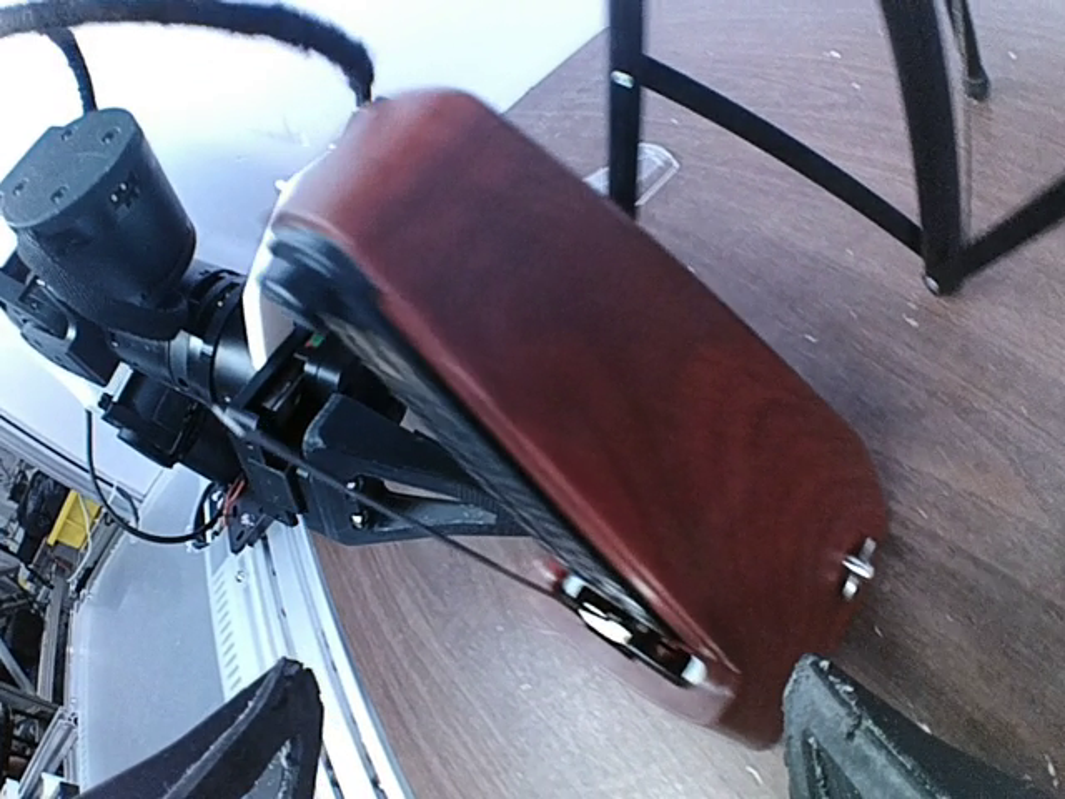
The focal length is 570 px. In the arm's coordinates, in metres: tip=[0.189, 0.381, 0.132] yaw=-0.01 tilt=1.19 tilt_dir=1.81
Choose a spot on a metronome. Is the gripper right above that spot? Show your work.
Metronome: pixel (583, 418)
Spot straight below the gripper: (730, 732)
Gap right in the image ≈ 0.027 m, after correcting for the viewing angle (in raw pixels, the point is left of the landing spot)
Gap up in the image ≈ 0.032 m
Image right, in the arm's axes = (cos(yaw), sin(yaw)) = (cos(-0.01), sin(-0.01)) = (1.000, -0.010)
Image up, in the arm's axes = (-sin(yaw), cos(yaw)) = (0.010, 1.000)
Move = gap right × image right + gap up × image up = 0.027 × (1.000, -0.010) + 0.032 × (0.010, 1.000) = (0.027, 0.032) m
New position = tip + move = (0.189, 0.381) + (0.027, 0.032) = (0.216, 0.413) m
Distance to move = √(0.027² + 0.032²) = 0.042 m
Lined up (within 0.02 m)? 0.042 ≥ 0.02, so no
